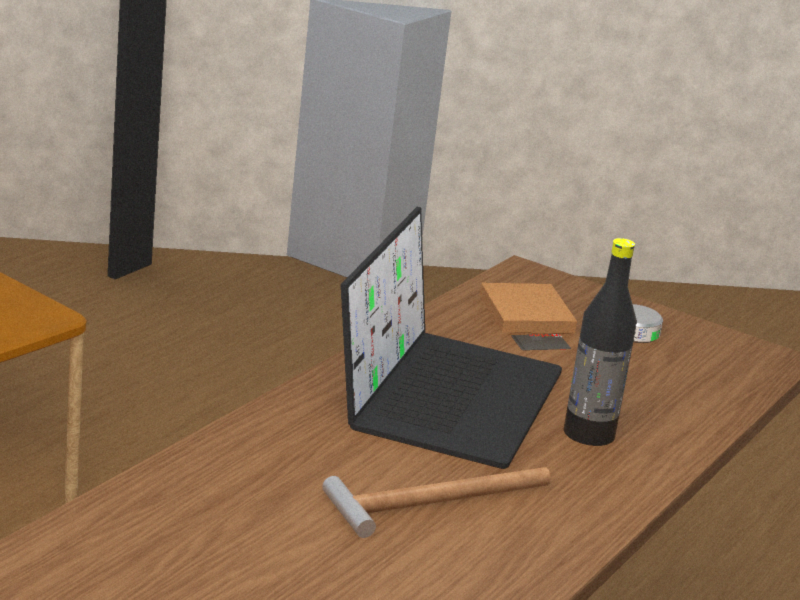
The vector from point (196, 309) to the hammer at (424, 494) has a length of 2.58 metres.
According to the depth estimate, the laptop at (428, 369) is 2.49 metres from the camera.
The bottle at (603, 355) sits 2.30 metres from the camera.
